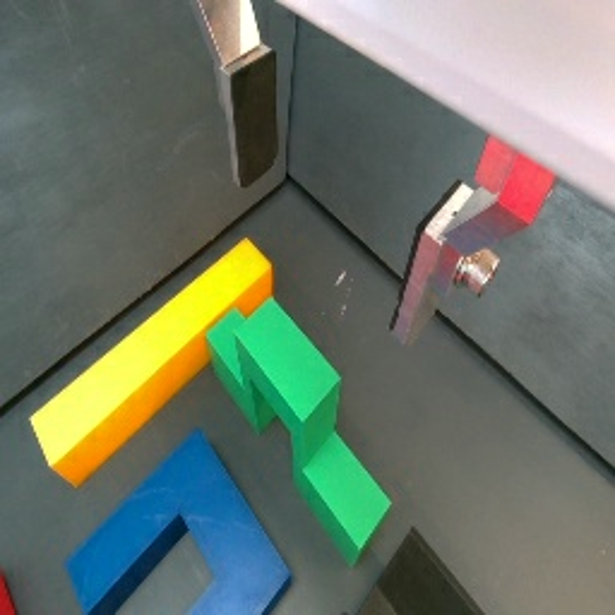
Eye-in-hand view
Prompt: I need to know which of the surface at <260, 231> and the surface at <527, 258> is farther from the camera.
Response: Of the surface at <260, 231> and the surface at <527, 258>, the camera is farther from the surface at <260, 231>.

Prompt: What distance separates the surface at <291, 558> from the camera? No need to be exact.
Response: Seen from the camera, the surface at <291, 558> lies at a depth of 0.26 m.

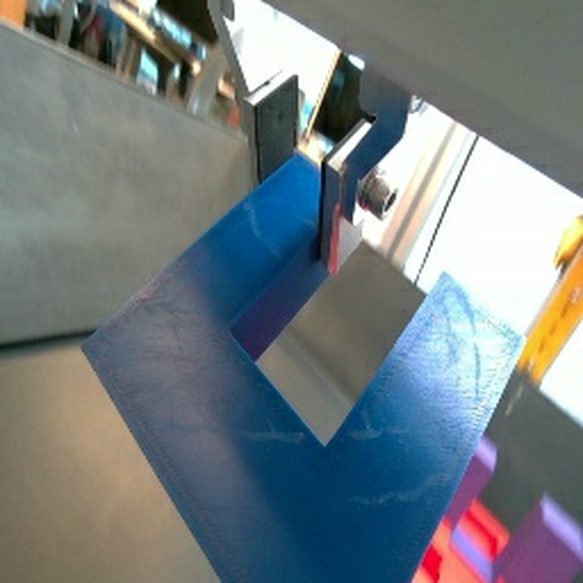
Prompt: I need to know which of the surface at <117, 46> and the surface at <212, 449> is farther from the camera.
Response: Of the surface at <117, 46> and the surface at <212, 449>, the camera is farther from the surface at <117, 46>.

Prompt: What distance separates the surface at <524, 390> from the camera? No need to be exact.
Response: Seen from the camera, the surface at <524, 390> lies at a depth of 0.41 m.

